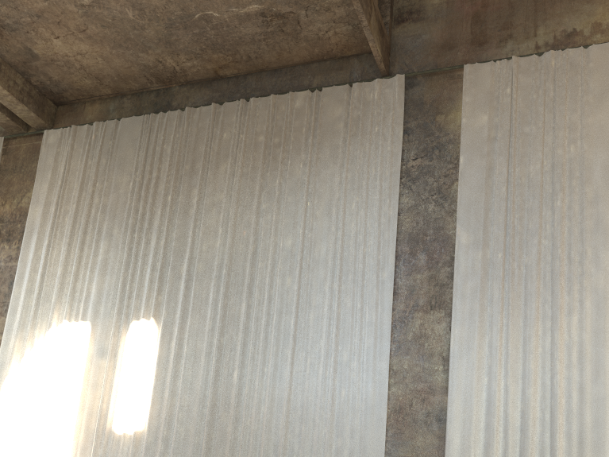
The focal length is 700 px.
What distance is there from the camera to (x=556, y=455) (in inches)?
355

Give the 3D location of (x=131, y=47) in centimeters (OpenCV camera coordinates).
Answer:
(-319, -327, 1358)

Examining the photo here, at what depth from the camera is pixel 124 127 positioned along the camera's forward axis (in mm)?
14368

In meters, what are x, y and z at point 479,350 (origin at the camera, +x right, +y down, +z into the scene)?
(2.55, 1.75, 10.03)

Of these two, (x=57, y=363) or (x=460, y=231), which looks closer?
(x=460, y=231)

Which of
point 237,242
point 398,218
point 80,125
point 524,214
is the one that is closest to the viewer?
point 524,214

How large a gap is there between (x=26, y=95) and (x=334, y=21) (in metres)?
6.58

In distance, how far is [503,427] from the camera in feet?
31.1

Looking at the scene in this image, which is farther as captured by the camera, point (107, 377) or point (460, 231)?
point (107, 377)

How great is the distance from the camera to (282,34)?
1292 centimetres

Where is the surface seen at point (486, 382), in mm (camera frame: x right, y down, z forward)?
(2624, 2203, 9876)

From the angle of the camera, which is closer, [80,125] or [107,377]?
[107,377]

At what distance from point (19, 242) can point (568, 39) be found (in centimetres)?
1085

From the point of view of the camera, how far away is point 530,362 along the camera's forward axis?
31.7 feet

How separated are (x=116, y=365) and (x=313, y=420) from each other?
3.88 meters

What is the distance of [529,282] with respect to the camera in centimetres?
1020

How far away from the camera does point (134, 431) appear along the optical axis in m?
11.4

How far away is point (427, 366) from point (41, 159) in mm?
9259

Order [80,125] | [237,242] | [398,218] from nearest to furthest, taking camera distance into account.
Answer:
[398,218] < [237,242] < [80,125]

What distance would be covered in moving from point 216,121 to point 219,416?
5.61 m

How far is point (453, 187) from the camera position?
11.5 meters

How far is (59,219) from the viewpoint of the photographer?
14.0m

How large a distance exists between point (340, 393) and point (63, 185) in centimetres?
740
